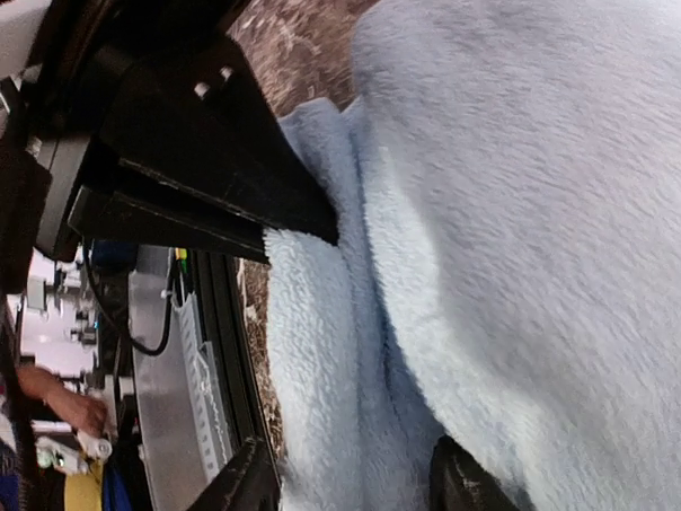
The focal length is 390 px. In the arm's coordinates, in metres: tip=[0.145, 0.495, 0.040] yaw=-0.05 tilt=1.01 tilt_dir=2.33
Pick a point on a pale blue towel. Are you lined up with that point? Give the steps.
Pale blue towel: pixel (520, 168)
Where the gripper would land if lowered straight down: (351, 456)
Offset right in the image ≈ 0.047 m
Offset up in the image ≈ 0.066 m
Image right, in the arm's axes = (cos(yaw), sin(yaw)) = (cos(-0.05), sin(-0.05)) = (0.999, -0.050)
Image up, in the arm's axes = (-sin(yaw), cos(yaw)) = (0.050, 0.999)
Move = offset right × image right + offset up × image up = 0.047 × (0.999, -0.050) + 0.066 × (0.050, 0.999) = (0.050, 0.064) m
Goal = tip + move = (0.145, 0.495) + (0.050, 0.064) = (0.195, 0.559) m
Distance to move = √(0.050² + 0.064²) = 0.081 m
Lined up (within 0.02 m)? 0.081 ≥ 0.02, so no
